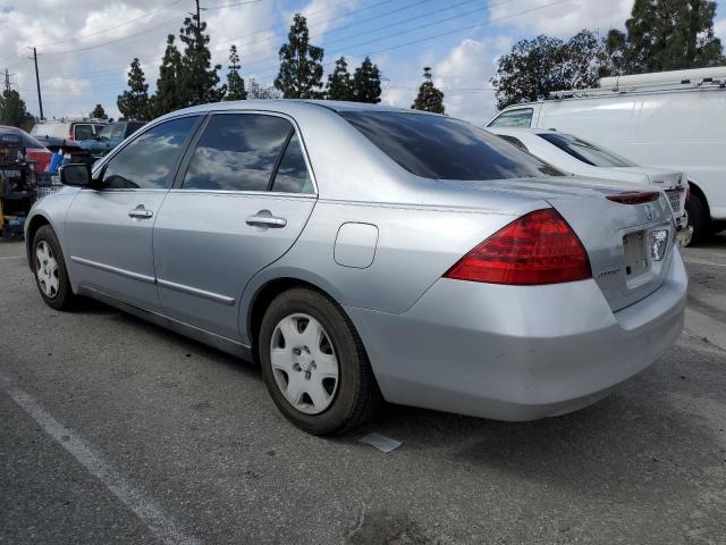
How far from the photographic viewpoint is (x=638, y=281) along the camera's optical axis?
277 centimetres

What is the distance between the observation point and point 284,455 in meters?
2.86

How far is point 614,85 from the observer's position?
11.2 m

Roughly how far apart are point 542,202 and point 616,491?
1241 millimetres

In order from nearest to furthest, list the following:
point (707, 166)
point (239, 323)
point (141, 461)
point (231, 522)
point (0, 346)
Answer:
point (231, 522) < point (141, 461) < point (239, 323) < point (0, 346) < point (707, 166)

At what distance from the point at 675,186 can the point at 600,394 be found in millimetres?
5522

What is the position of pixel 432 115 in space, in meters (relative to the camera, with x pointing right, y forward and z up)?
(0.41, 3.75, 0.93)

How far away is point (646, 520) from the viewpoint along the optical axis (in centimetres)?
241

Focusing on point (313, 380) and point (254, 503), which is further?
point (313, 380)

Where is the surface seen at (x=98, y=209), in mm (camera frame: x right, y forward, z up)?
(-1811, 4324, 430)

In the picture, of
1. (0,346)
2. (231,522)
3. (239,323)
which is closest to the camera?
(231,522)

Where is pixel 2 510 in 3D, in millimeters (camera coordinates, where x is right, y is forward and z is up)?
(-1369, 2404, -903)

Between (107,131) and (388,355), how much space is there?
67.1ft

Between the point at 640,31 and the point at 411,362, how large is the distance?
3165cm

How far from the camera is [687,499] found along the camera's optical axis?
2564 millimetres

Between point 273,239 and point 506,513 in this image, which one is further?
point 273,239

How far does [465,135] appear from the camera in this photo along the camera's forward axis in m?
3.52

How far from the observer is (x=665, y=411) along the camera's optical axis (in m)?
3.41

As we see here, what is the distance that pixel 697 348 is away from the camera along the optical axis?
14.9 feet

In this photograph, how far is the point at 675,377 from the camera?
3.91 meters

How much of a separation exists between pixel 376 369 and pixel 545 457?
910 mm

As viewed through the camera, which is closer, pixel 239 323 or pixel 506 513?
pixel 506 513

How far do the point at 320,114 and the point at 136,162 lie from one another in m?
1.65
